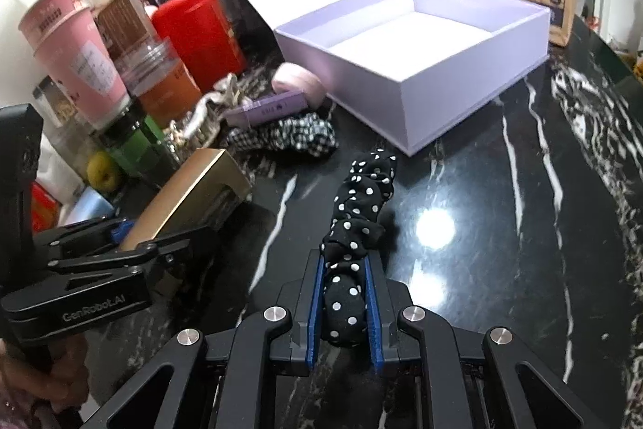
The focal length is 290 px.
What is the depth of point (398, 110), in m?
0.18
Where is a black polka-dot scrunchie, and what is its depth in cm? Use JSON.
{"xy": [361, 197], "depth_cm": 13.2}
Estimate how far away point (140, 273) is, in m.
0.10
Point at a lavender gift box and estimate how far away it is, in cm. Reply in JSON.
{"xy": [408, 54], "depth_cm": 28.8}
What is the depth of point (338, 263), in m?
0.11
